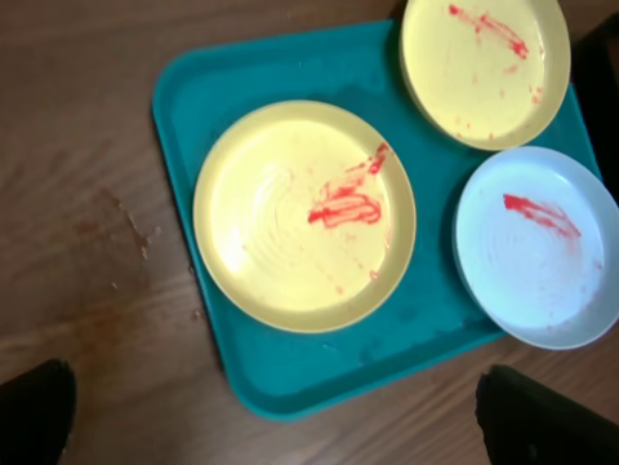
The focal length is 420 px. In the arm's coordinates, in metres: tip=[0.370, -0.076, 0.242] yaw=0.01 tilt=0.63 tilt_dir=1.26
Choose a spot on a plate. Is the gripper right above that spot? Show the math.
Plate: at (306, 211)
Where the gripper would land: (206, 316)
Gap right in the picture ~ 0.081 m
Gap up in the picture ~ 0.088 m
Picture right, in the arm's axes = (cos(yaw), sin(yaw)) = (cos(0.01), sin(0.01)) = (1.000, 0.010)
Picture up, in the arm's axes = (-sin(yaw), cos(yaw)) = (-0.010, 1.000)
Move = gap right * picture right + gap up * picture up = 0.081 * (1.000, 0.010) + 0.088 * (-0.010, 1.000) = (0.080, 0.089) m
Goal = tip + move = (0.370, -0.076) + (0.080, 0.089) = (0.450, 0.013) m
Distance to move = sqrt(0.080**2 + 0.089**2) = 0.120 m
Lined up (within 0.02 m)? 0.120 >= 0.02, so no
